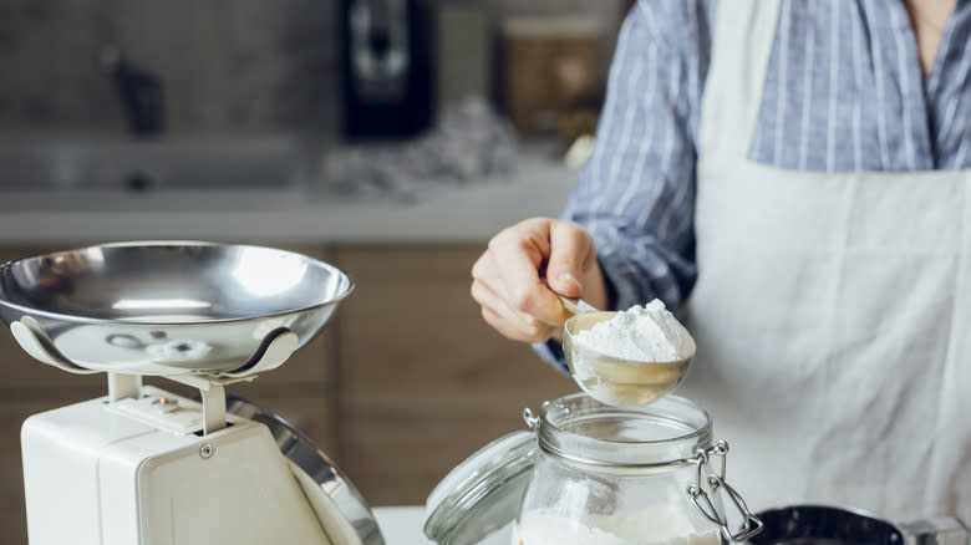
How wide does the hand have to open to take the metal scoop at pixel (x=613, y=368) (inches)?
roughly 3.1 inches
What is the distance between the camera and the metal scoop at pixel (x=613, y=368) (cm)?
roughly 91.0 centimetres
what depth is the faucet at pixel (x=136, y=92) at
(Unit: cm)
roughly 242.8 centimetres
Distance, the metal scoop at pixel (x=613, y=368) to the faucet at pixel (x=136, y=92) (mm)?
roughly 1704 millimetres
